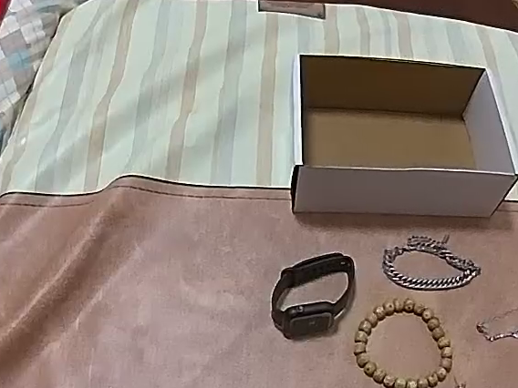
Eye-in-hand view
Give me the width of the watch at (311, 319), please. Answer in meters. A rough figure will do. 0.07 meters.
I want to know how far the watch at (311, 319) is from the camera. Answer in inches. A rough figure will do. 16 inches.
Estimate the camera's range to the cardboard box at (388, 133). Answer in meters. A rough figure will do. 0.50 meters.
